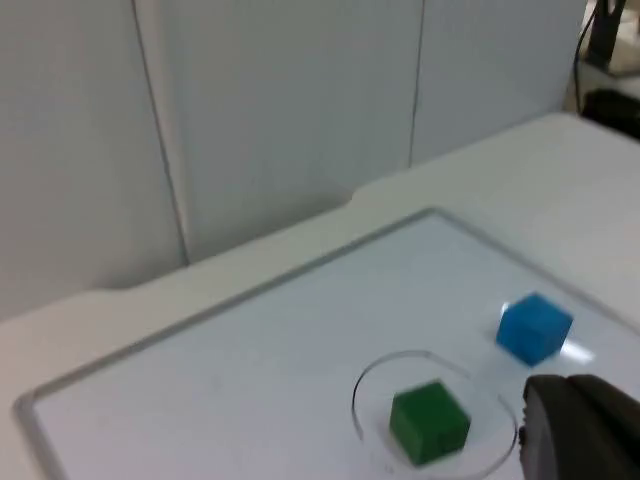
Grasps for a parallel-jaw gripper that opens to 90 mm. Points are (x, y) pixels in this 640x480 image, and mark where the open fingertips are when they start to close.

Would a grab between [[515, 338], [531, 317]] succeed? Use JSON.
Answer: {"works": false, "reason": "too_narrow"}

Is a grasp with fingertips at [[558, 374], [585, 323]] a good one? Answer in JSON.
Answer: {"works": false, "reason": "slips"}

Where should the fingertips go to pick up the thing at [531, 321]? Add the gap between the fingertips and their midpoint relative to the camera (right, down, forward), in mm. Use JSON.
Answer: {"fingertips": [[497, 314], [565, 358]], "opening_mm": 84, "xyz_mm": [215, 88, 645]}

